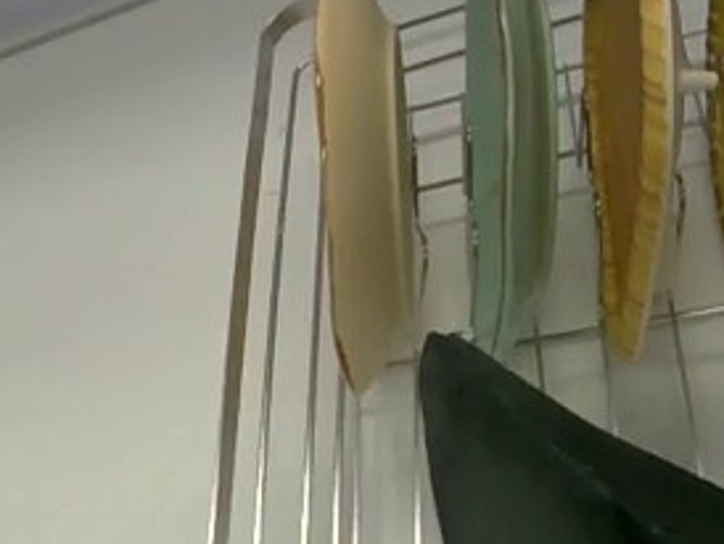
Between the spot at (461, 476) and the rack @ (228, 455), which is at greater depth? The rack @ (228, 455), I'd say.
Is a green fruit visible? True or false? False
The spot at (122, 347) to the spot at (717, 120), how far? They're about 0.348 metres apart.
